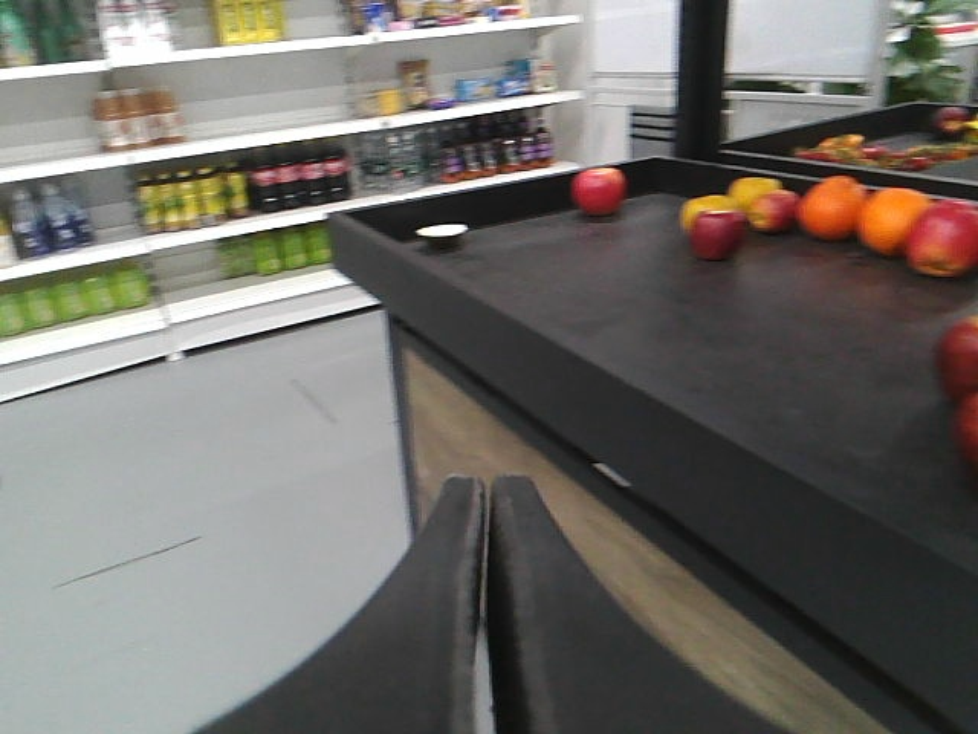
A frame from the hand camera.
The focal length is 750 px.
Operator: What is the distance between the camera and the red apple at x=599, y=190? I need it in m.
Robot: 1.397 meters.
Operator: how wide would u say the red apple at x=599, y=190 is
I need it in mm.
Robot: 100 millimeters.
